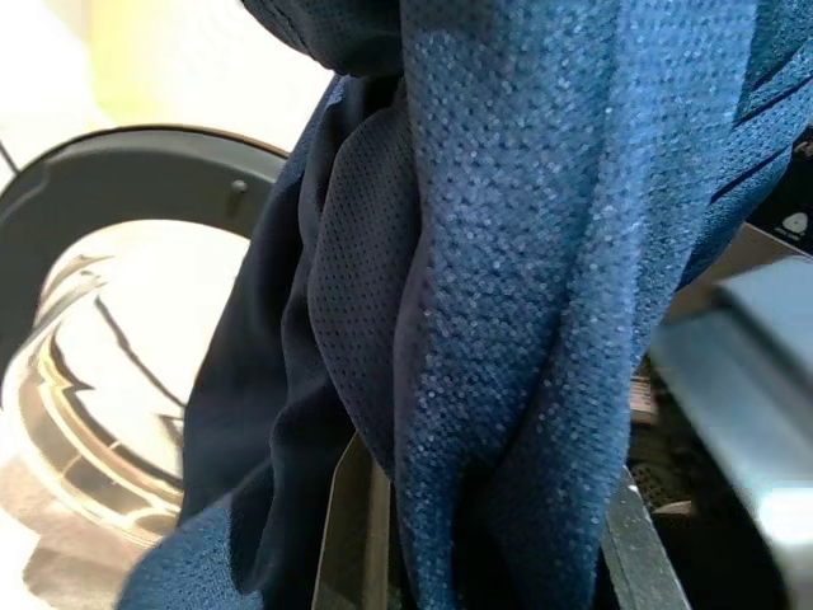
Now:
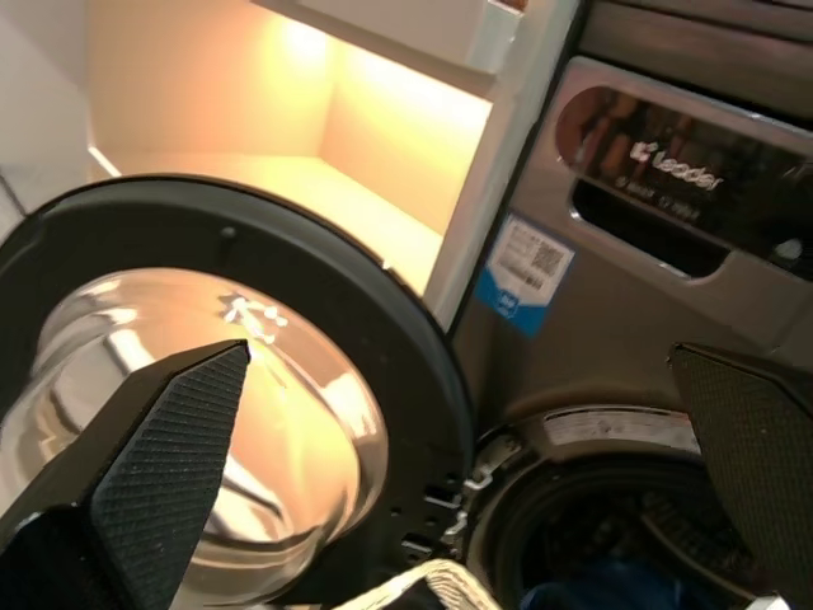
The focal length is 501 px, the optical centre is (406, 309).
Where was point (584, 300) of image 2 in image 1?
hidden
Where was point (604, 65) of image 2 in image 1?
hidden
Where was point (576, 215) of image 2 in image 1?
hidden
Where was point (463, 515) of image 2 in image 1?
hidden
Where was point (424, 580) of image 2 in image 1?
hidden
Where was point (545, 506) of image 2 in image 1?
hidden
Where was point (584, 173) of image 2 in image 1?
hidden
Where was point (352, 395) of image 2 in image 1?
hidden
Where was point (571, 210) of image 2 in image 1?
hidden
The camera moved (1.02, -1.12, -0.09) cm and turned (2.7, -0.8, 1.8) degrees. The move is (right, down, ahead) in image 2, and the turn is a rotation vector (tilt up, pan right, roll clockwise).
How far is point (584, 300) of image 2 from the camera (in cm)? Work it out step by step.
In image 1: hidden, so can't triangulate
Depth: about 33.9 cm
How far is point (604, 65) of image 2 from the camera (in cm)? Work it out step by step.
In image 1: hidden, so can't triangulate
Depth: about 30.4 cm
